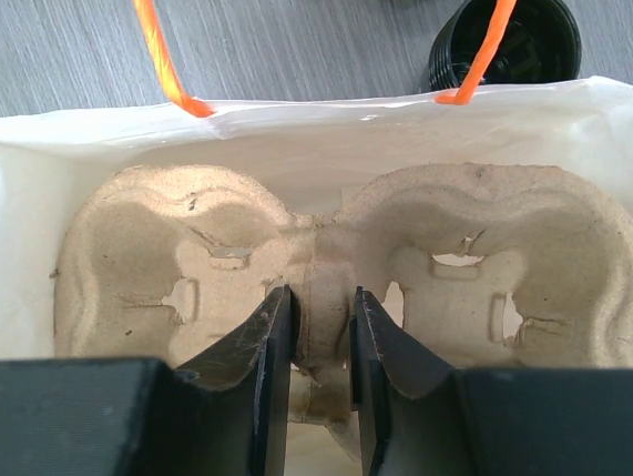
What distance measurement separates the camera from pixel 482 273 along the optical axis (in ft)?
0.562

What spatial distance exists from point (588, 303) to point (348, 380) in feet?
0.275

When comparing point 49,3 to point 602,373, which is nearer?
point 602,373

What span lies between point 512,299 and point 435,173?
0.067 m

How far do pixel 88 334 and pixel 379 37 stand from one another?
0.343m

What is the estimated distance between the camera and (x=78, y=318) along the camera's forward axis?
0.167 metres

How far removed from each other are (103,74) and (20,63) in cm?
6.8

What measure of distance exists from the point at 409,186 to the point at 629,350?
86 mm

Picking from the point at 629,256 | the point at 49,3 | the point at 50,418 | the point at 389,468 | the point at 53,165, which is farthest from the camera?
the point at 49,3

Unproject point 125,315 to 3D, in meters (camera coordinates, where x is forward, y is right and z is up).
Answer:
(0.180, -0.078, -0.032)

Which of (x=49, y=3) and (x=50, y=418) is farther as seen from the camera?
(x=49, y=3)

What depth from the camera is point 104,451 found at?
3.1 centimetres

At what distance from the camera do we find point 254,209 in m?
0.150

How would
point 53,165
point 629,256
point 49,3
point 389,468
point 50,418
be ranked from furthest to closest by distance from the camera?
point 49,3
point 53,165
point 629,256
point 389,468
point 50,418

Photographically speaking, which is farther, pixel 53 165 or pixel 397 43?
pixel 397 43

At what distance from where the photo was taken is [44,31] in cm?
37.6

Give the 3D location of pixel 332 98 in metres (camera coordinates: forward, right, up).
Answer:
(0.391, 0.014, 0.125)

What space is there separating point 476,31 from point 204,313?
11.07 inches

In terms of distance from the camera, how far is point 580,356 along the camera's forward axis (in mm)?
139

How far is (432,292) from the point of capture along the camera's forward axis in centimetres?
17.4

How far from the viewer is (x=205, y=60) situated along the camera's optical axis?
0.384 m

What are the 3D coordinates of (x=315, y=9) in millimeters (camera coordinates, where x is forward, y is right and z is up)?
(386, -1, 202)

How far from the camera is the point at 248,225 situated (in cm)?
16.3
